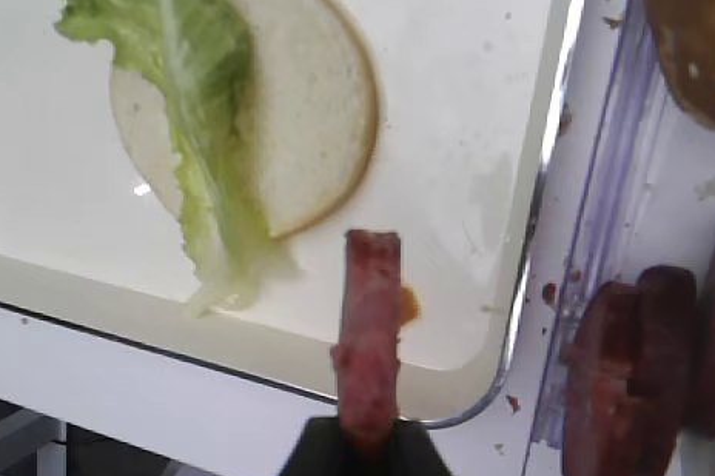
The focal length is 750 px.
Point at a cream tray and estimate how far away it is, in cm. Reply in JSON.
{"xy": [481, 359], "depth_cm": 25.1}
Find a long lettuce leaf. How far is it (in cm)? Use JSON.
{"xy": [179, 71], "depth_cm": 21.8}
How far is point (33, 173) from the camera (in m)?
0.30
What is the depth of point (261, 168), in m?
0.25
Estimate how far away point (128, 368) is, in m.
0.31
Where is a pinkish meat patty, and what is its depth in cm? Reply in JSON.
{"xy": [372, 328], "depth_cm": 11.7}
